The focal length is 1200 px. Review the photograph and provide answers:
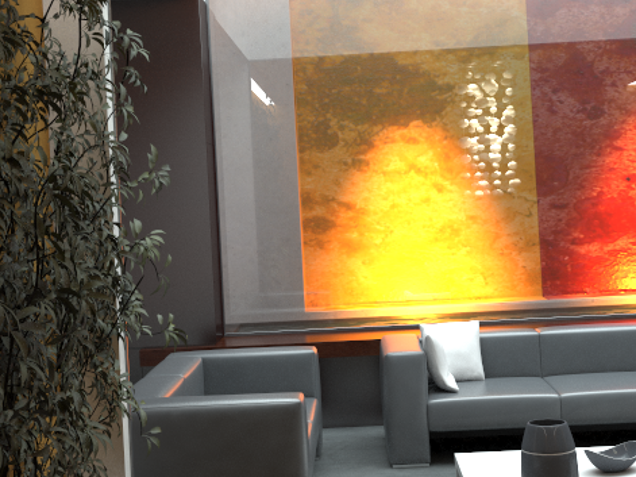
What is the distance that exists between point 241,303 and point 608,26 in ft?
10.9

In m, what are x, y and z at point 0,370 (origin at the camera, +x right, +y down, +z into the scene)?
(-0.81, 0.34, 3.08)

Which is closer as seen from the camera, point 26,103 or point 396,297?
point 26,103

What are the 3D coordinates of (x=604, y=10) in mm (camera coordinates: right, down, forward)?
(2055, -1638, 8526)

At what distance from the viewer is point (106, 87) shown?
16.4 feet

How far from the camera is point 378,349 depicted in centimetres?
809

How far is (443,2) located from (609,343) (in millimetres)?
2734

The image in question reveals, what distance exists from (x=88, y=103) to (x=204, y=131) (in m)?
3.20

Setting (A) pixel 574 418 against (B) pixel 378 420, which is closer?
(A) pixel 574 418

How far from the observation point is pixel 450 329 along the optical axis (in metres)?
7.47

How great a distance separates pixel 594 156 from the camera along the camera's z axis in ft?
28.1

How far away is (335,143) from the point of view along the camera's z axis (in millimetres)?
8620

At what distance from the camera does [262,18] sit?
8.61 metres

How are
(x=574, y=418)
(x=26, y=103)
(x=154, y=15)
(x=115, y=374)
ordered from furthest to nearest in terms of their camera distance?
(x=154, y=15) → (x=574, y=418) → (x=115, y=374) → (x=26, y=103)

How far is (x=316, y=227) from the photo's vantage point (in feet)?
28.4

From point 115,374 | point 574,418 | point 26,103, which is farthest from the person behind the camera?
point 574,418

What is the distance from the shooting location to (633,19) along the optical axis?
8526 millimetres

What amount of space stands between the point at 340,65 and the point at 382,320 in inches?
73.4

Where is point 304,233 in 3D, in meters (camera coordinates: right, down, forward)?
(-0.10, -0.04, 8.66)

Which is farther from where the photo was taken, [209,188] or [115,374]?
[209,188]

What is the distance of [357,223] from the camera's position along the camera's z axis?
864 cm

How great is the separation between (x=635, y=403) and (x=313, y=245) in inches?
107

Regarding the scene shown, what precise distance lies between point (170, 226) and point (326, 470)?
2.16 meters
